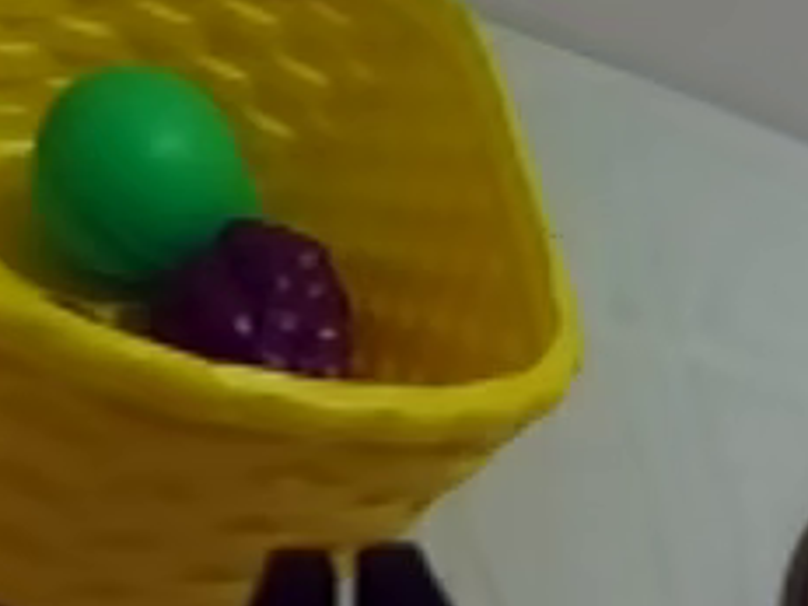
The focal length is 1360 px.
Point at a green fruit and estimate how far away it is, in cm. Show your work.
Pixel: (141, 183)
Edges: (41, 216), (228, 122)
Span in the image = √((228 − 41)² + (216 − 122)²) = 209 px
True span ≈ 6.4 cm
Distance from the camera = focal length × true span ÷ span in the image = 1360 × 6.4 ÷ 209 = 41.6 cm
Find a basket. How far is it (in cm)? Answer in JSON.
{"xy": [85, 467], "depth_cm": 26.1}
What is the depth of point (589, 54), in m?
0.701
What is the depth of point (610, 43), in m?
0.696
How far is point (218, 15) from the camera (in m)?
0.441
